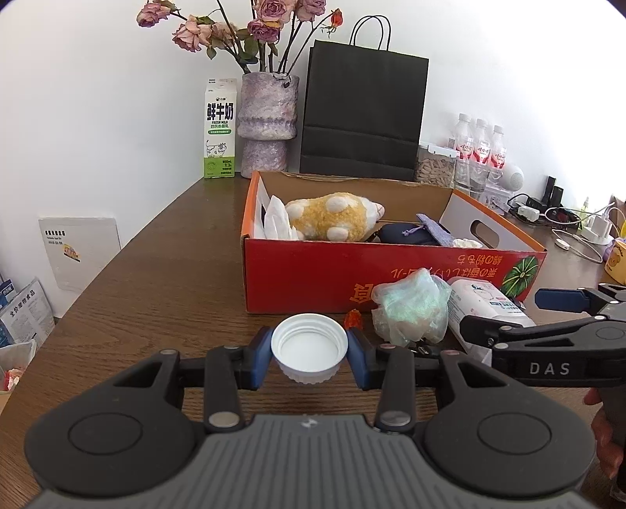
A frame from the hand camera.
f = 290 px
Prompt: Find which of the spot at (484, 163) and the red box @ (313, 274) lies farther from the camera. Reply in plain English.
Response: The spot at (484, 163) is further away.

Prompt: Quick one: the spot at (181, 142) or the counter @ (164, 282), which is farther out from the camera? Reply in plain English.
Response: The spot at (181, 142) is farther.

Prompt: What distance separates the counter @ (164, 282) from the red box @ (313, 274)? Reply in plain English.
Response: 156 mm

